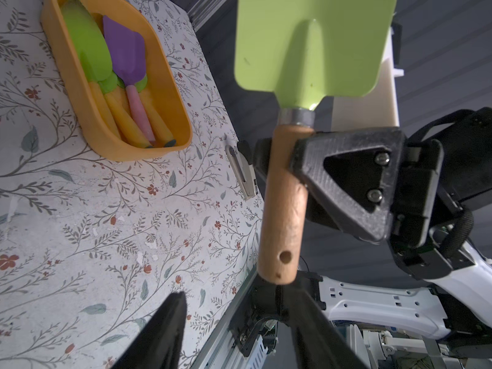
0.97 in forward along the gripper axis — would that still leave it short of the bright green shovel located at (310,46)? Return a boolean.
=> true
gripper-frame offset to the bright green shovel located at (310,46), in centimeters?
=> right by 3.7 cm, up by 9.9 cm, forward by 5.7 cm
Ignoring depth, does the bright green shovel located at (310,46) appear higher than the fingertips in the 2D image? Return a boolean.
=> true
